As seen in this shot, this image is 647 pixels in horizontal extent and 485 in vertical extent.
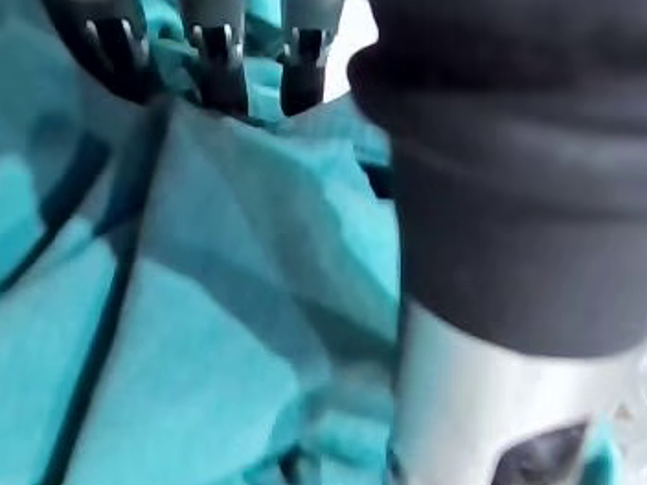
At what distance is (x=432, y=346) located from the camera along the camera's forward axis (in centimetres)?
7.2

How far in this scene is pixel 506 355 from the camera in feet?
0.229

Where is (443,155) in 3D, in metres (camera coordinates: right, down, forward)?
(0.012, -0.009, 0.056)

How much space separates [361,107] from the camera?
6.2 centimetres

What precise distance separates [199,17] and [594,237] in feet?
0.275

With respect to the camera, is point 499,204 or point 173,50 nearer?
point 499,204

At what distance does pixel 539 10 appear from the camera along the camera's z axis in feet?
0.152

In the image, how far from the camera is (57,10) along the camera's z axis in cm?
9.3

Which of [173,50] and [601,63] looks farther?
[173,50]

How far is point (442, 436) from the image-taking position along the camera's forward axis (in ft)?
0.253

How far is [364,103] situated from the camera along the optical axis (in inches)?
2.39

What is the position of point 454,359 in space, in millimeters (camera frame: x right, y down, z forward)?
(16, 14, 72)

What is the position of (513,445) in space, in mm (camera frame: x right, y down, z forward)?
(25, 27, 77)

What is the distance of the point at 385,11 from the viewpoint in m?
0.053

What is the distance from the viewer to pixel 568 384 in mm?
72

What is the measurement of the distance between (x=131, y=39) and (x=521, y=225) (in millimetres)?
85

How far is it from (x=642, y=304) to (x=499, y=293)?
0.016m

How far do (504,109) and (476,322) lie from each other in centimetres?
2.7

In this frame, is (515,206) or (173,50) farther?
(173,50)

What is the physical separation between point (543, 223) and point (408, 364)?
0.088ft
